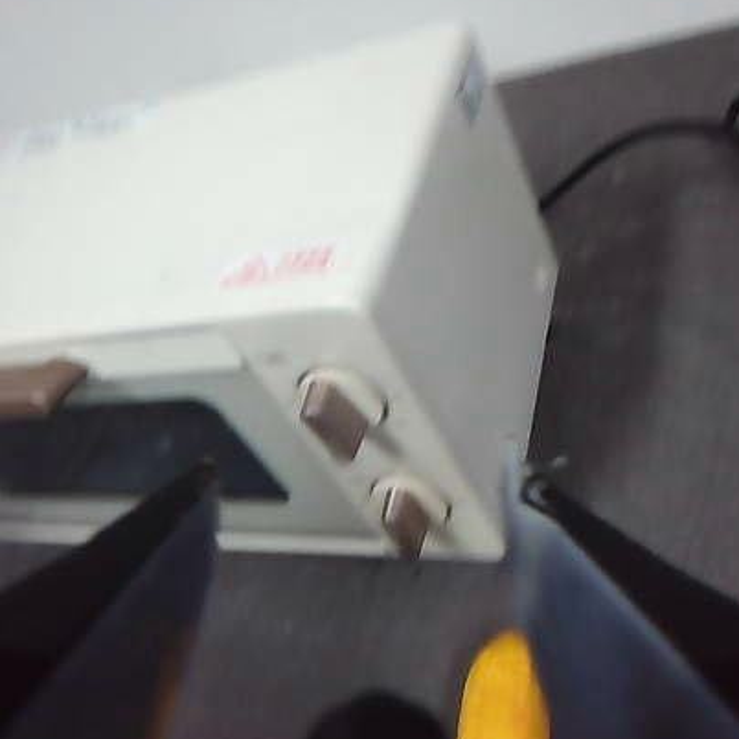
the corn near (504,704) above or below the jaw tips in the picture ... below
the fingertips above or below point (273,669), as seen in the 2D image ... above
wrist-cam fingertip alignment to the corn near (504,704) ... right 5.7 cm / down 19.6 cm
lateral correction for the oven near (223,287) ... left
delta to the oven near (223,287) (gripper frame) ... left 5.4 cm / down 3.0 cm / forward 18.8 cm
